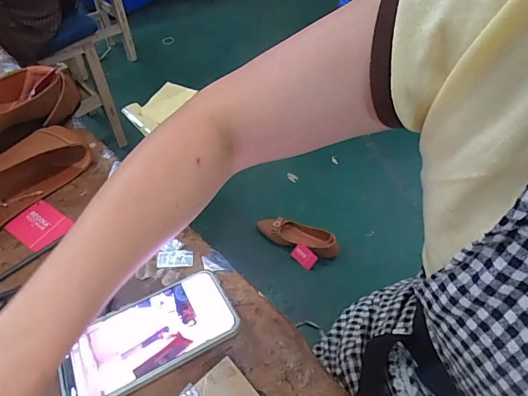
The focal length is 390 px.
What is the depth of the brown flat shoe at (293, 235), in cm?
125.3
